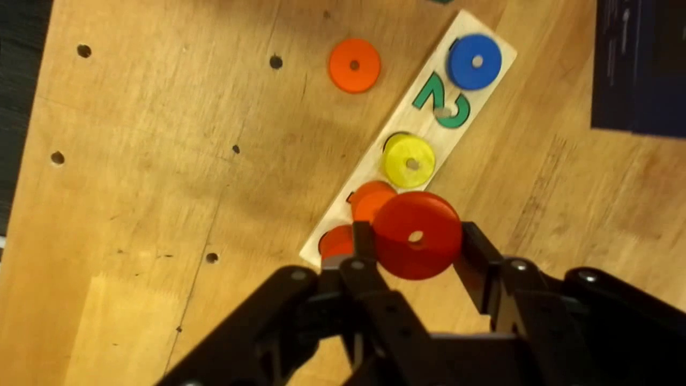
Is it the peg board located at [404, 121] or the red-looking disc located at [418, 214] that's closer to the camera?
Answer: In the comparison between the peg board located at [404, 121] and the red-looking disc located at [418, 214], the closer to the camera is the red-looking disc.
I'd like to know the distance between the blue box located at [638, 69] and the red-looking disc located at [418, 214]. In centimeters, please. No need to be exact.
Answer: Going straight from the blue box located at [638, 69] to the red-looking disc located at [418, 214] covers 21cm.
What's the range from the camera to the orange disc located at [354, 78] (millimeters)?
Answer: The range from the camera to the orange disc located at [354, 78] is 282mm.
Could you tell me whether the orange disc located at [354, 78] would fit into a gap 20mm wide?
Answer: No
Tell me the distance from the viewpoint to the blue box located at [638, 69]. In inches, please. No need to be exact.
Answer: Relative to the camera, the blue box located at [638, 69] sits at a depth of 10in.
